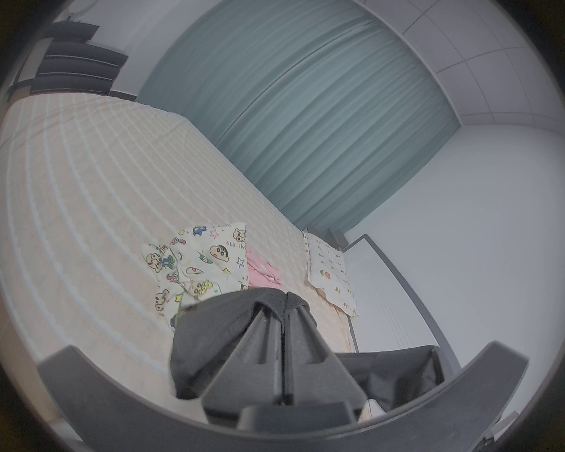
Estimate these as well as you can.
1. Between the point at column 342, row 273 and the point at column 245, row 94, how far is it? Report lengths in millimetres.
1888 mm.
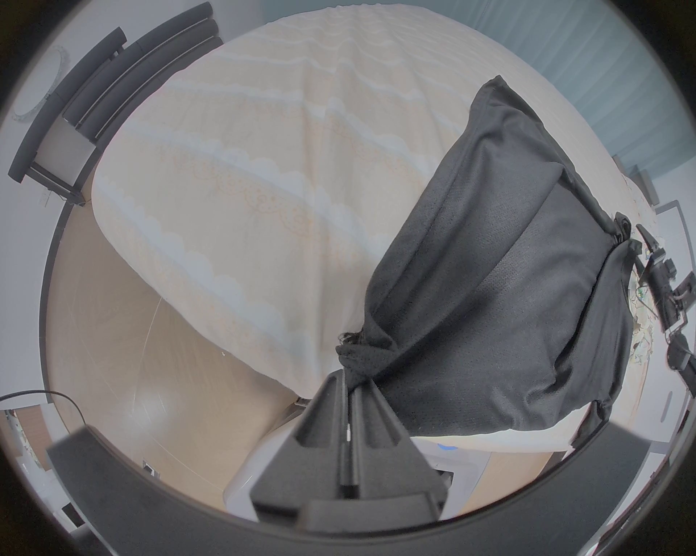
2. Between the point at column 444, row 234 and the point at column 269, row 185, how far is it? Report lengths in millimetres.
116 mm.
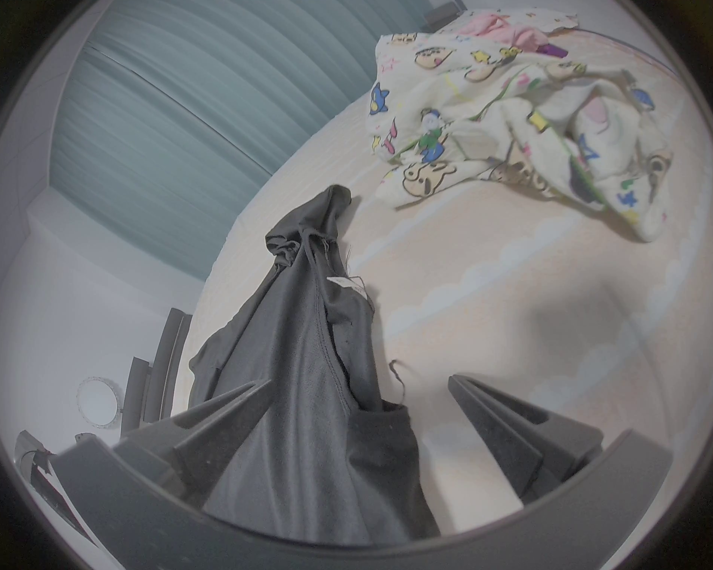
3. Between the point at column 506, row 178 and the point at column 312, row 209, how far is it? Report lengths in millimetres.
190 mm.
